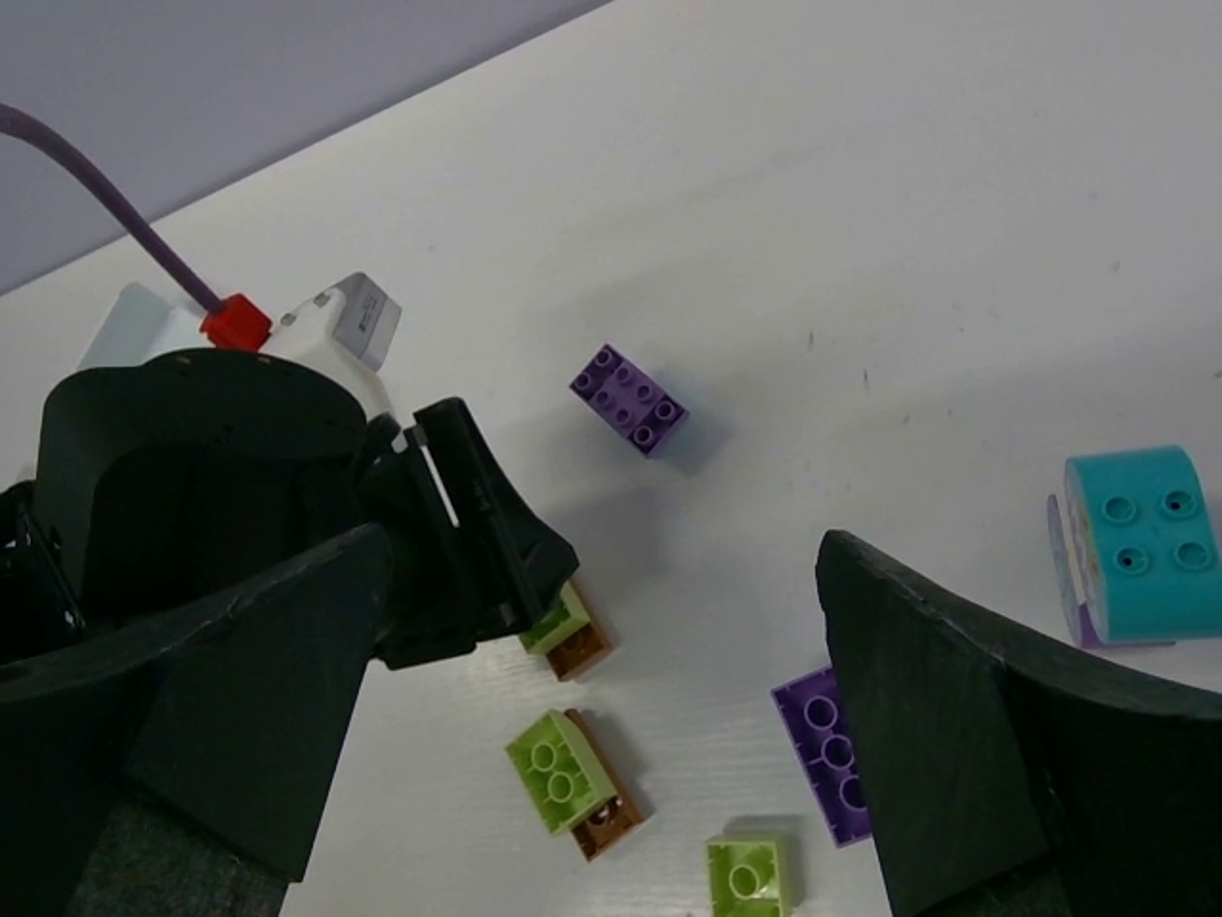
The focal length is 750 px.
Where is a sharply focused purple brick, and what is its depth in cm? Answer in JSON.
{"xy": [638, 409], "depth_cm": 37.8}
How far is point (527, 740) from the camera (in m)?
0.365
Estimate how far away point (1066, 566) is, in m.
0.306
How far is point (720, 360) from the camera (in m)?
0.409
